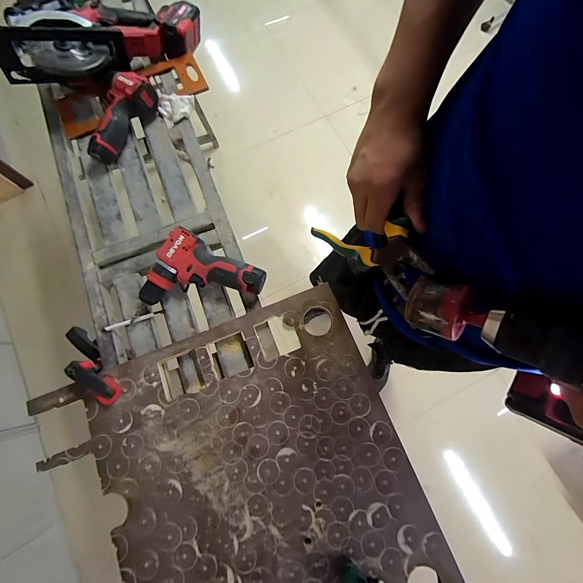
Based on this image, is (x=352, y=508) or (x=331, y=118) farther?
(x=331, y=118)

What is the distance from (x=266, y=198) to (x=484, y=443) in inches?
59.45

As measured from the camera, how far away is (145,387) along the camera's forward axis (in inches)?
19.36

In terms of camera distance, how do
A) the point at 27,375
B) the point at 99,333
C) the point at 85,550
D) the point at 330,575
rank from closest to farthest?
the point at 330,575 → the point at 99,333 → the point at 85,550 → the point at 27,375

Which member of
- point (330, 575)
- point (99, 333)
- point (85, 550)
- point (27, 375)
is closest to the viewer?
point (330, 575)

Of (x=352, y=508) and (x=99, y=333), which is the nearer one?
(x=352, y=508)

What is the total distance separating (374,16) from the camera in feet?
5.643

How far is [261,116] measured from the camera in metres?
1.615

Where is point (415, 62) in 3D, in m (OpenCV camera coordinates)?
(0.116, -0.215, 0.277)

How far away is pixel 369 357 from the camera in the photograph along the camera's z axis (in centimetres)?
125.1

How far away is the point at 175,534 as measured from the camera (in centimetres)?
44.0

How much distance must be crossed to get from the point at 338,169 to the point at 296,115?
1.324 ft

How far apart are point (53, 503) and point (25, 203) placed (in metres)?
1.422

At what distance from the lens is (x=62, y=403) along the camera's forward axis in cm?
48.4

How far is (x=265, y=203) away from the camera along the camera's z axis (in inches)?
60.68

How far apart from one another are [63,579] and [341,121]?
7.802 feet

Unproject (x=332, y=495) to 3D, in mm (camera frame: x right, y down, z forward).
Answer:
(63, 311, 450)

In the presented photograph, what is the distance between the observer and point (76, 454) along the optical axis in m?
0.463

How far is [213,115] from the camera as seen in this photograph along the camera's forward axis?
1606 mm

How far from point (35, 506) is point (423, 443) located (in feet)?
4.982

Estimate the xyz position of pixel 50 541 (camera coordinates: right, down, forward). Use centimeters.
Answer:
(-90.4, 93.8, 111.1)

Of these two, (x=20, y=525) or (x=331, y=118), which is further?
(x=331, y=118)

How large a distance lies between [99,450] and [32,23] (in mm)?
778
